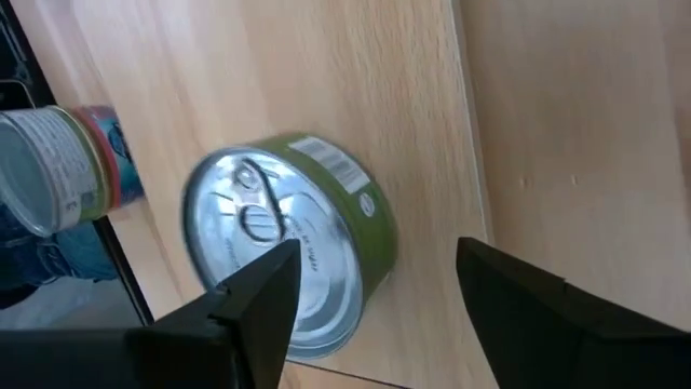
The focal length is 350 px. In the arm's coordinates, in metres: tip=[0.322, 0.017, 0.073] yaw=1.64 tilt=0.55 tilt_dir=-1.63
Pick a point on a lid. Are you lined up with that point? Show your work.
Lid: at (27, 190)
Going straight down, the gripper lands at: (416, 220)
Gap right in the image ~ -0.259 m
Gap up in the image ~ -0.018 m (as if seen from straight overhead; perspective puts the point's pixel above the landing spot)
Image right, in the arm's axes = (cos(yaw), sin(yaw)) = (cos(1.64), sin(1.64)) = (-0.069, 0.998)
Image up, in the arm's axes = (-sin(yaw), cos(yaw)) = (-0.998, -0.069)
Move = gap right * image right + gap up * image up = -0.259 * (-0.069, 0.998) + (-0.018) * (-0.998, -0.069) = (0.036, -0.257) m
Target = tip + move = (0.322, 0.017) + (0.036, -0.257) = (0.358, -0.240) m
Distance to move = sqrt(0.036**2 + (-0.257)**2) = 0.260 m
Lined up (within 0.02 m)? 0.260 >= 0.02, so no
